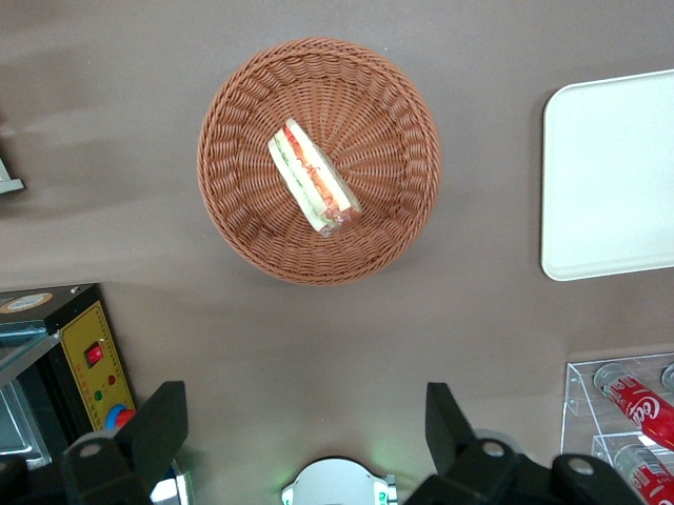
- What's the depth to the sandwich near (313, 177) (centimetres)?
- 45.0 centimetres
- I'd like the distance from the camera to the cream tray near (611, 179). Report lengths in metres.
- 0.546 metres
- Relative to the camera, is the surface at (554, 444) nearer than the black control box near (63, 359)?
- Nope
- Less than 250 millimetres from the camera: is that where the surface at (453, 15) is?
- Nope
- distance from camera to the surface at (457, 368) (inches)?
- 25.4 inches
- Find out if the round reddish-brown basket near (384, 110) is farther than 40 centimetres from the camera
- Yep
